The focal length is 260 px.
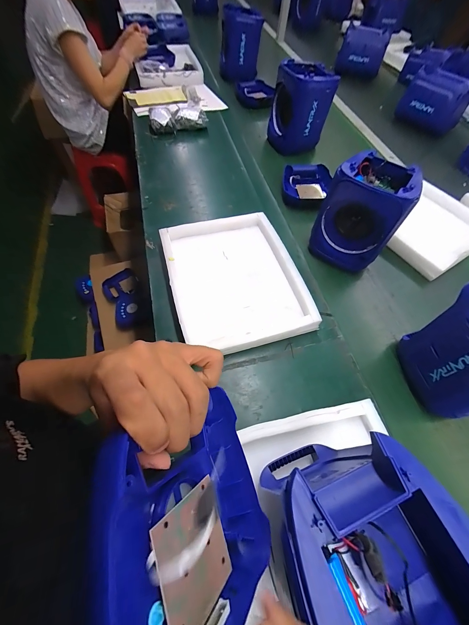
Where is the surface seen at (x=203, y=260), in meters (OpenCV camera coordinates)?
(-0.074, -0.124, 0.613)

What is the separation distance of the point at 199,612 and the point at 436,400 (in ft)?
1.689

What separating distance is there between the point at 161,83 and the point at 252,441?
1.503 meters

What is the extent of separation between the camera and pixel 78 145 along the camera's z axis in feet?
4.221

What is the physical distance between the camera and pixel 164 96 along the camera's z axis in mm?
1088

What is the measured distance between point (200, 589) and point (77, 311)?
145.8cm

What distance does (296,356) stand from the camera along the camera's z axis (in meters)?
0.546

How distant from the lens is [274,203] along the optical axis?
723 millimetres

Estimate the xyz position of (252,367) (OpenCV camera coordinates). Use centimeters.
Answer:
(3.7, 11.3, 52.0)

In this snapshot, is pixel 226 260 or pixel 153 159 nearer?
pixel 226 260

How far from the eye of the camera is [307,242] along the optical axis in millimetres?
730

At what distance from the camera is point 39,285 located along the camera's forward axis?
4.780 ft

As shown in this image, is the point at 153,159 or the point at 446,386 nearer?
the point at 446,386

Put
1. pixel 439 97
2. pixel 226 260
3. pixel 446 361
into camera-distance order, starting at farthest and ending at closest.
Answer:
pixel 439 97
pixel 226 260
pixel 446 361

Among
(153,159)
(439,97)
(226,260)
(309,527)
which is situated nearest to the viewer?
(309,527)

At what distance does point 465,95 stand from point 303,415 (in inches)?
56.80

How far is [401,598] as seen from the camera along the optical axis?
0.232 metres

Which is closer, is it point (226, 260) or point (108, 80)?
point (226, 260)

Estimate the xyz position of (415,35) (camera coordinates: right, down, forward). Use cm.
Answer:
(129.0, -196.7, 181.4)

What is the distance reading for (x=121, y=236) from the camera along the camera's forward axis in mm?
1328

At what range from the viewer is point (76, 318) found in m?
1.366

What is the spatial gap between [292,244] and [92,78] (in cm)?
121.9

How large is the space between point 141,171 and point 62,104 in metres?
0.746
